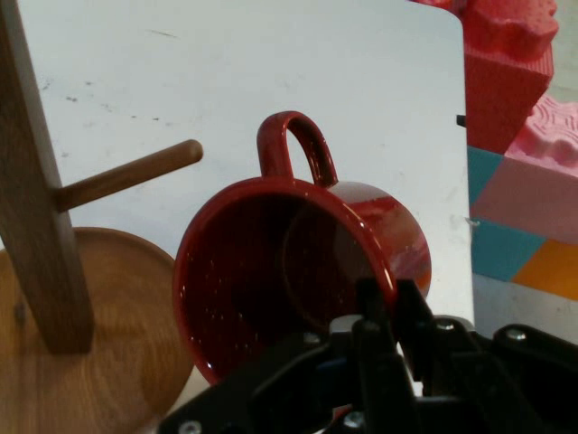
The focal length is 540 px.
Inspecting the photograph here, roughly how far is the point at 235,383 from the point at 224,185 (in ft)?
1.036

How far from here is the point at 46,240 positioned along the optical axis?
9.13 inches

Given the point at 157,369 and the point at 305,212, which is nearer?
the point at 305,212

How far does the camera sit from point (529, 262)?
3.556 feet

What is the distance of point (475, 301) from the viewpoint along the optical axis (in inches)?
43.68

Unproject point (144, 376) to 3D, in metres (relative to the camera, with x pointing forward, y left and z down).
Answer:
(0.315, 0.083, 0.092)

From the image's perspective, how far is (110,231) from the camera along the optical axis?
367mm

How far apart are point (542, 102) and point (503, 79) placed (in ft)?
0.616

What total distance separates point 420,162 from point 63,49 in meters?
0.331

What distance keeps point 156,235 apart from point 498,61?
1.868 feet

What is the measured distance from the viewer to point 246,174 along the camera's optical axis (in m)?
0.435

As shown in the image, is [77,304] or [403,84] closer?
[77,304]

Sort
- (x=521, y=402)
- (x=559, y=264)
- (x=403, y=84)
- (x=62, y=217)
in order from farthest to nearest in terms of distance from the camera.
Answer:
(x=559, y=264)
(x=403, y=84)
(x=62, y=217)
(x=521, y=402)

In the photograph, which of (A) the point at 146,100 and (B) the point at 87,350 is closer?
(B) the point at 87,350

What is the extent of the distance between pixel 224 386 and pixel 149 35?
0.470m

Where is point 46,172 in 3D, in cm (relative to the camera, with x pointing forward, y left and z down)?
(21.4, 9.4, -1.7)

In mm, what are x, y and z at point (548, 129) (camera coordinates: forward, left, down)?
(875, -411, -138)

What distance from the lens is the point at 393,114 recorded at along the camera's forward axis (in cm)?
50.5

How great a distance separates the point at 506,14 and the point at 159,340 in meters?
0.638

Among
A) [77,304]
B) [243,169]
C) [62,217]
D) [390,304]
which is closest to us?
[390,304]

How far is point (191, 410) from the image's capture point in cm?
10.9

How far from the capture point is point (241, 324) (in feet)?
0.764

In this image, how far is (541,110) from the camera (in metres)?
0.901
